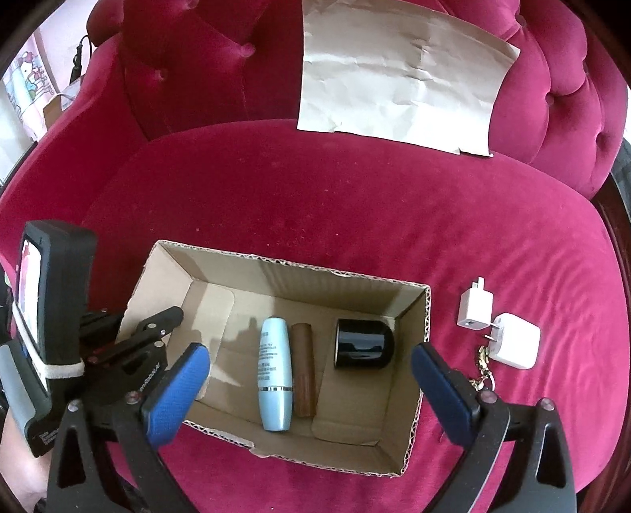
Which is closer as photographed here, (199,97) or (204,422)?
(204,422)

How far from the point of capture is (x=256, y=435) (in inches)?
4.99

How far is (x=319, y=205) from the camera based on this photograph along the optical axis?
0.26 metres

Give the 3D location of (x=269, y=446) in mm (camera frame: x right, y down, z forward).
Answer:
(-27, 109, 109)

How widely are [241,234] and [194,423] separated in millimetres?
184

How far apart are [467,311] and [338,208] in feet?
0.53

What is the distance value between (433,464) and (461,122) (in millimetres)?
438

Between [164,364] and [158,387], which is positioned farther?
[164,364]

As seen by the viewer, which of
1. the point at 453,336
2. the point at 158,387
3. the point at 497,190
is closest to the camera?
the point at 158,387

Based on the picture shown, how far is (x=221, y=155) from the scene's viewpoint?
1.044 feet

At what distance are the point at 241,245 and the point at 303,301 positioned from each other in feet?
0.29

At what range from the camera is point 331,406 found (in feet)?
0.54

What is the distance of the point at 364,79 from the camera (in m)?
0.28

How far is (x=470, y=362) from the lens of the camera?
0.568 feet

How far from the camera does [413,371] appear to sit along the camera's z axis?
0.10 metres

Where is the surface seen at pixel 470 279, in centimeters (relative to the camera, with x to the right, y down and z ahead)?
(15.5, 2.0, 20.9)

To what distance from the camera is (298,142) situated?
1.037ft

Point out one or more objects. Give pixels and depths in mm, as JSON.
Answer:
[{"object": "cardboard box", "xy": [412, 312], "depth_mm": 160}, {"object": "light blue bottle", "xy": [275, 378], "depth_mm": 156}, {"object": "black jar", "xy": [364, 343], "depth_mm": 161}, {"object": "brown tube", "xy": [305, 374], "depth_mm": 165}, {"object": "gold keychain", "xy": [482, 370], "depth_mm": 165}]
